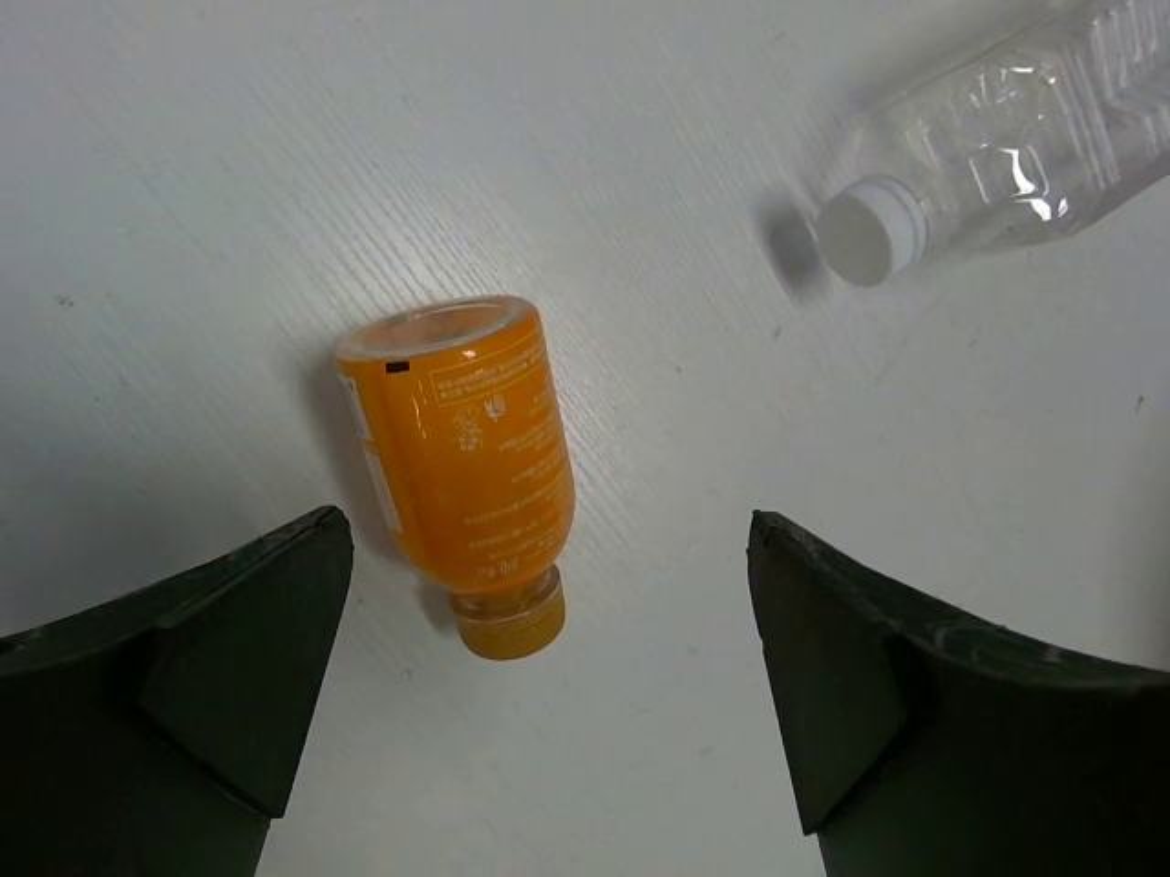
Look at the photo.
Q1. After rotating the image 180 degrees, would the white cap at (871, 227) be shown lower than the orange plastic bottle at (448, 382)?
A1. Yes.

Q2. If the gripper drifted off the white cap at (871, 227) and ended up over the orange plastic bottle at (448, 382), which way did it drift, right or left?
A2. Left.

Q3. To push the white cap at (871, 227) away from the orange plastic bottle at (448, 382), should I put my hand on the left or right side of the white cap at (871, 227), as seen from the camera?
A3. Left.

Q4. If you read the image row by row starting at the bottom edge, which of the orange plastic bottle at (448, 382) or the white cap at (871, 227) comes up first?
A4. The orange plastic bottle.

